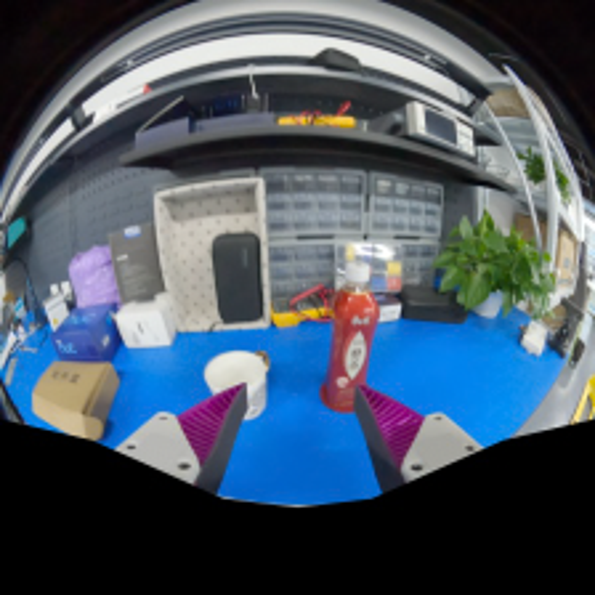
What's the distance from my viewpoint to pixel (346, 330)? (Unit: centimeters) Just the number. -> 27.3
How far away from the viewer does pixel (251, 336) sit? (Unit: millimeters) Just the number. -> 537
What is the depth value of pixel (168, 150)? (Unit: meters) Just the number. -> 0.343
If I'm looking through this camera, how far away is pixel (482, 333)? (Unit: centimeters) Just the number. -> 48.7
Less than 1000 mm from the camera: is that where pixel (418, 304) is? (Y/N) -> Y
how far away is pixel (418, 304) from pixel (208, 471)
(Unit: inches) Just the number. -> 23.5
